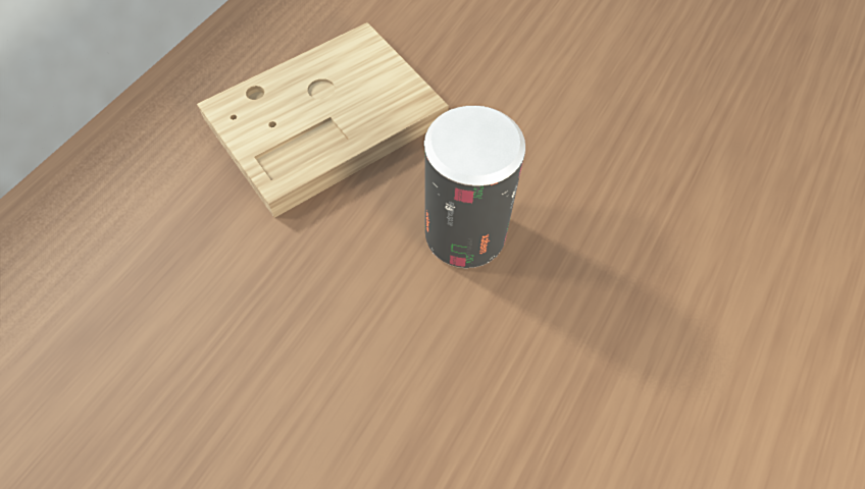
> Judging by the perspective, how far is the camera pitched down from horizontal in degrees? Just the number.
60
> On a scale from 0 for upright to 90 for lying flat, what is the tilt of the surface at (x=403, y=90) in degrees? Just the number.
90
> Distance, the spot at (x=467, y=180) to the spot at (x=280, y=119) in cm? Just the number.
23
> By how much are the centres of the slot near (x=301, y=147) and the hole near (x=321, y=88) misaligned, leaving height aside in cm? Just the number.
7
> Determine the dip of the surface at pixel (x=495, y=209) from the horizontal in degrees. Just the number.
90
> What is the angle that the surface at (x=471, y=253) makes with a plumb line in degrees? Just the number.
0
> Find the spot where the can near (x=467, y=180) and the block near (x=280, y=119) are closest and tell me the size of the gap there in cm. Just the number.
7
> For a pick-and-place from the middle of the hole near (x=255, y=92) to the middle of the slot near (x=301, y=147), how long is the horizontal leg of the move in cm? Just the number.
8
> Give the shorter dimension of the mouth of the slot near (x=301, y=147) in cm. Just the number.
3
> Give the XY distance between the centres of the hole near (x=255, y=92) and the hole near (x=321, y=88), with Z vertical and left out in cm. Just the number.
6
